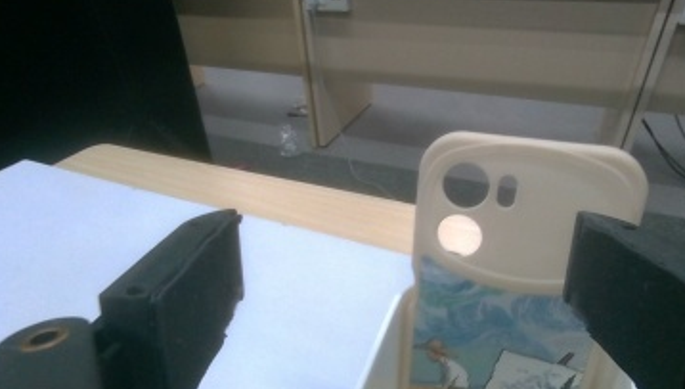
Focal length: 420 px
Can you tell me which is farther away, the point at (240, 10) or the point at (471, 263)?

The point at (240, 10).

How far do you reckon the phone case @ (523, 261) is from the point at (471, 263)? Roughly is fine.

~20mm.

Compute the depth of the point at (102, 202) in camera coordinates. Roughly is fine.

~460mm.

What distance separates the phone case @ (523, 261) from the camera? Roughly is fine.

~159mm.

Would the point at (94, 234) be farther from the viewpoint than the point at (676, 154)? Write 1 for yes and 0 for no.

0

